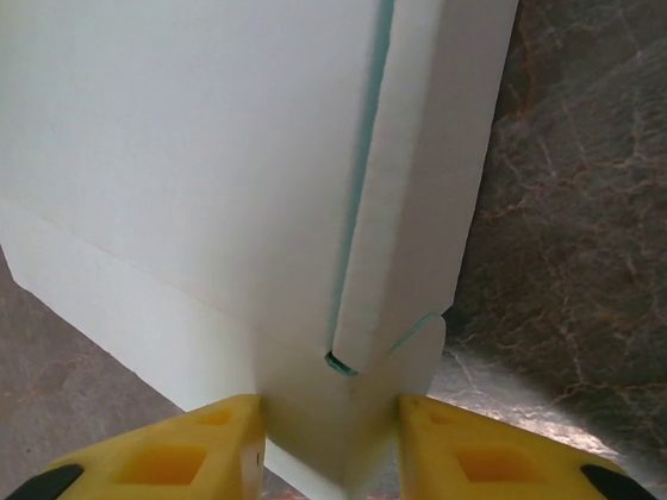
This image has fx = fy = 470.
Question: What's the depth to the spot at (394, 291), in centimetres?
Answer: 7.5cm from the camera.

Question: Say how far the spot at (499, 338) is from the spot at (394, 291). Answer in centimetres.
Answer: That's roughly 4.1cm.

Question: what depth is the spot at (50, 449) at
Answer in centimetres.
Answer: 27.3cm from the camera.

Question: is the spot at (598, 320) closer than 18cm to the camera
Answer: Yes

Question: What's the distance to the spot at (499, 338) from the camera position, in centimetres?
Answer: I'd say 10.2cm.

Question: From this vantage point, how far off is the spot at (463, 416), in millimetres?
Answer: 79mm.

